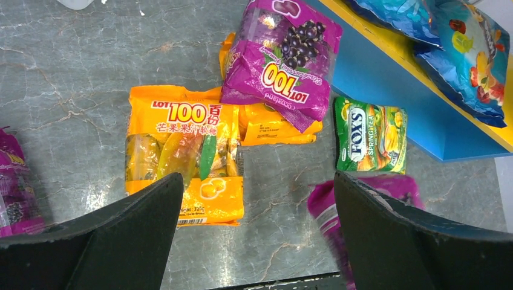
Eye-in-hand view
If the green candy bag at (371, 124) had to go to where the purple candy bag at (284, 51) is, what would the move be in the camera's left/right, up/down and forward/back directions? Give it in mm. left 175 mm, up 74 mm, back 164 mm
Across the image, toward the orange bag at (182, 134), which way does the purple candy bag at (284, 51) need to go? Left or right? left
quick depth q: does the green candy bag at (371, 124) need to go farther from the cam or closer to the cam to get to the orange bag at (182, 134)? closer
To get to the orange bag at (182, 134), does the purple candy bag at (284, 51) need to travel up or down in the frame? down
